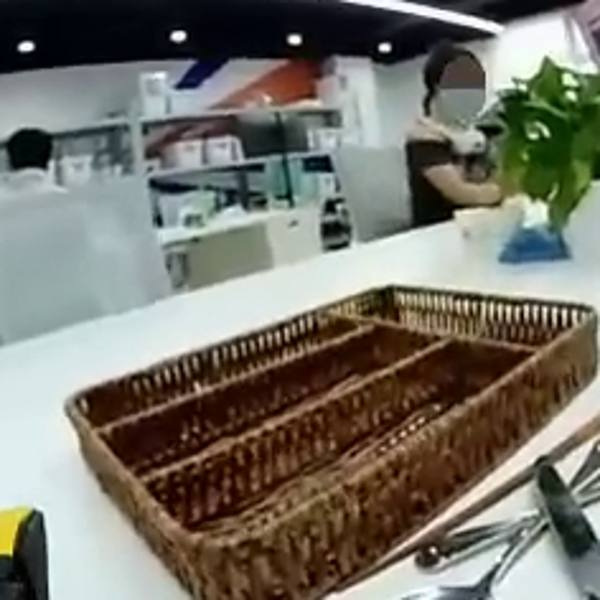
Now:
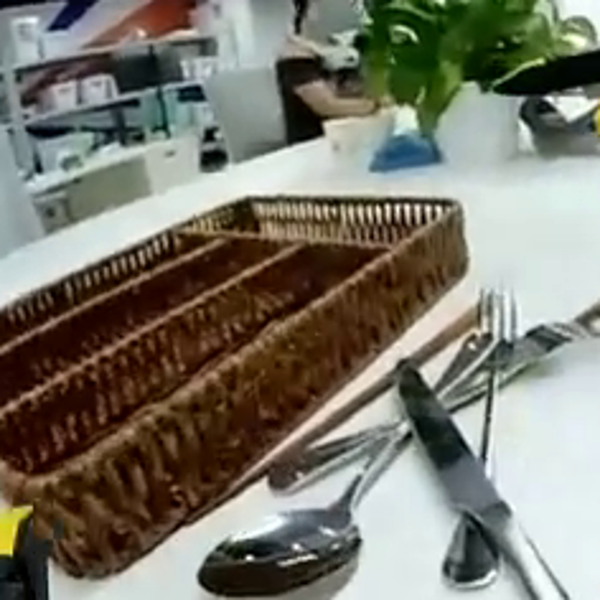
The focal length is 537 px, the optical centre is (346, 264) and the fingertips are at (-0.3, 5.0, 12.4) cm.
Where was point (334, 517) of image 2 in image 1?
[476, 593]
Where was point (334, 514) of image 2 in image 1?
[476, 591]
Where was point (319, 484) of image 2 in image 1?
[462, 565]
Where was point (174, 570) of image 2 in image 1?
out of view
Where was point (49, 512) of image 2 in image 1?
[219, 568]
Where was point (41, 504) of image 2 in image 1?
[215, 562]
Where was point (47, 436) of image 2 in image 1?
[201, 496]
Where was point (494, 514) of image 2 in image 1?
out of view
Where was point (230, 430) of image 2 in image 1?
[386, 511]
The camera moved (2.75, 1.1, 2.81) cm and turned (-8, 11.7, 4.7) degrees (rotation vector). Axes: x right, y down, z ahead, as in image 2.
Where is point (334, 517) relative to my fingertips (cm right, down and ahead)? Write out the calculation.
In image 1: (476, 593)
Lens distortion: too large to triangulate
Depth by eye ≈ 17.6 cm
Right of the camera ≈ -0.4 cm
Down from the camera ≈ 9.0 cm
From the fingertips = (right, down, depth) - fingertips = (-0.4, 9.0, 17.6) - (-0.3, 5.0, 12.4) = (-0.1, 4.0, 5.2) cm
Between the fingers? no
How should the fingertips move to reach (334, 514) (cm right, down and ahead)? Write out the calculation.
In image 1: (476, 591)
Lens distortion: too large to triangulate
Depth by eye ≈ 17.8 cm
Right of the camera ≈ -0.5 cm
Down from the camera ≈ 9.0 cm
From the fingertips = (right, down, depth) - fingertips = (-0.5, 9.0, 17.8) - (-0.3, 5.0, 12.4) = (-0.2, 4.0, 5.4) cm
Between the fingers? no
